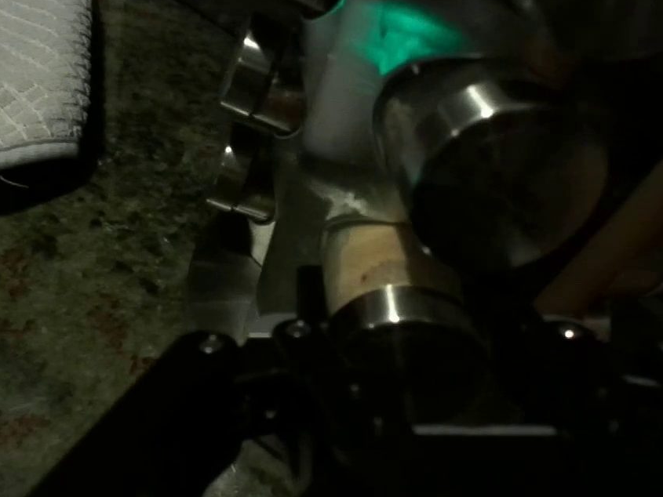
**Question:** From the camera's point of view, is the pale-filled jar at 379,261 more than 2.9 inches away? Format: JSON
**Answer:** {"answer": true}

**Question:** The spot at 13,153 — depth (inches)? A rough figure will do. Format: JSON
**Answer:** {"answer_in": 12}

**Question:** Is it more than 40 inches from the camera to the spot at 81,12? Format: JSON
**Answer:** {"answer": false}

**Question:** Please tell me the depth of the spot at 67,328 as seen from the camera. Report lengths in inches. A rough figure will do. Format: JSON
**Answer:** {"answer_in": 11}

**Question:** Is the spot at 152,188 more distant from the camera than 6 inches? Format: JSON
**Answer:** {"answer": true}

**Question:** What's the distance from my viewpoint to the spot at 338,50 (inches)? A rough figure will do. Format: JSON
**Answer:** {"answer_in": 6}

